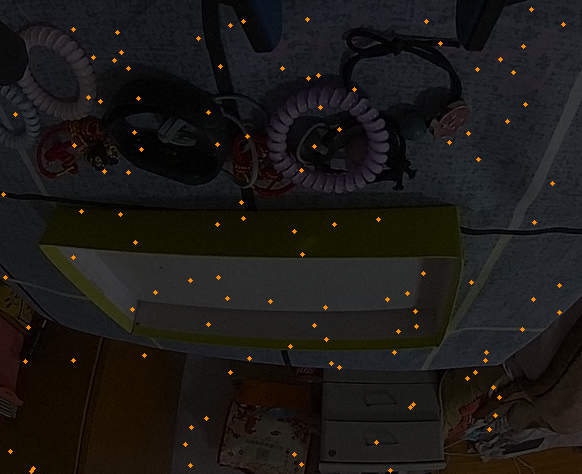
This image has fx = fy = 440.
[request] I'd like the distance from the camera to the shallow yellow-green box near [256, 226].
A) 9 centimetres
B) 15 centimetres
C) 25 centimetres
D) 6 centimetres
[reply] C
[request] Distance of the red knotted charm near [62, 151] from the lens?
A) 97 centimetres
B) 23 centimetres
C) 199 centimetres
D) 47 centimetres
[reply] B
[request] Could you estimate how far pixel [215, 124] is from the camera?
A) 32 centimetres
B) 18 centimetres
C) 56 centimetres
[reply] B
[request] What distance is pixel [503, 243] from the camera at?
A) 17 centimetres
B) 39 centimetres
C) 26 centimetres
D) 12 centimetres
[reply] C
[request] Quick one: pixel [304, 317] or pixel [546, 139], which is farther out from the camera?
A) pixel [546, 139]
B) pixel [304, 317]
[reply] B
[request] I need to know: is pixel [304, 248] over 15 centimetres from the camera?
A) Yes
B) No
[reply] A
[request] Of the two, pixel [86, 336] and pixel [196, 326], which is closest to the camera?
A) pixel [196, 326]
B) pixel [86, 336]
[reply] A
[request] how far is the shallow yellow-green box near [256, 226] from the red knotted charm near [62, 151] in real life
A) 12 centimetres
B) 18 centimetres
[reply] A
